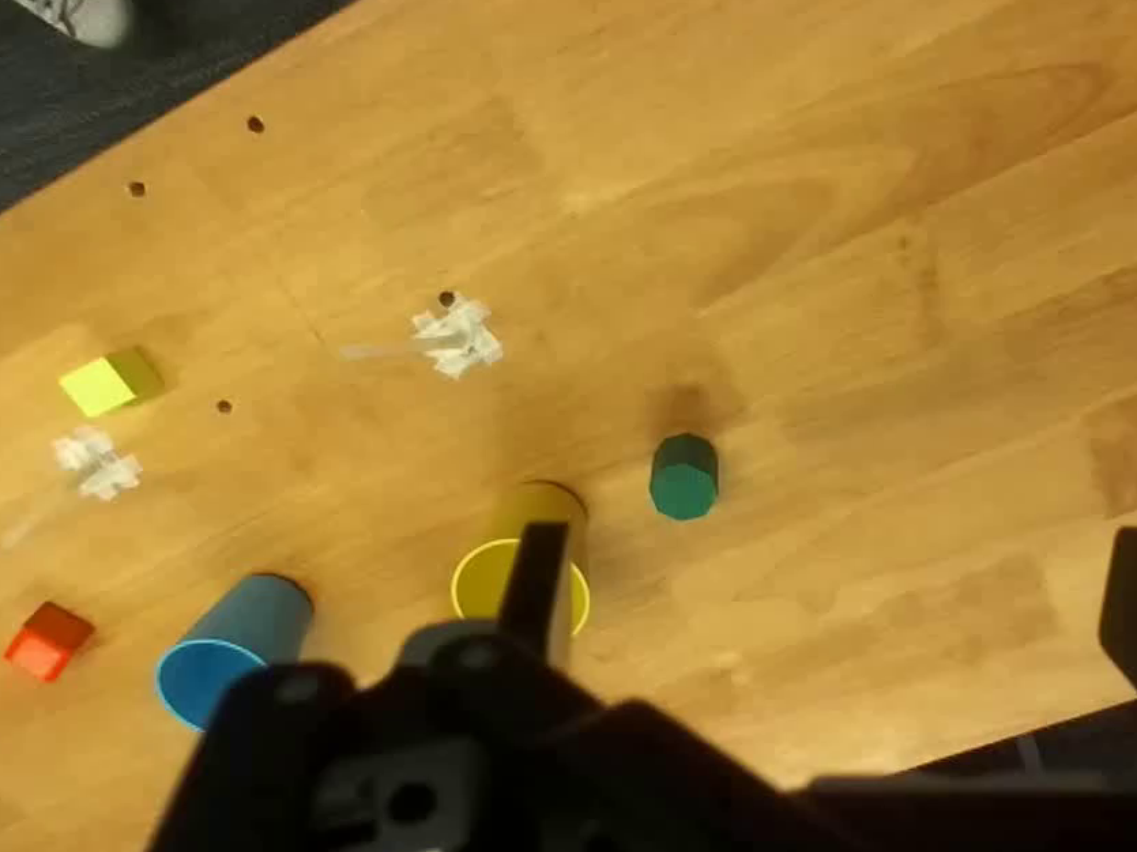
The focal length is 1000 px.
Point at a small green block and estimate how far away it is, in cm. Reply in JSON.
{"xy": [684, 481], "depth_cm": 56.3}
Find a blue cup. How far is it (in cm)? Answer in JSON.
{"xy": [243, 630], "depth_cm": 59.8}
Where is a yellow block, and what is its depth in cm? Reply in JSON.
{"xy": [110, 383], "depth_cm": 56.8}
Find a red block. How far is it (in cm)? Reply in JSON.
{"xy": [51, 643], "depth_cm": 66.5}
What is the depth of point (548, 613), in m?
0.127
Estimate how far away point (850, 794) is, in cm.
9.3
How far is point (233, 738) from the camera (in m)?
0.099
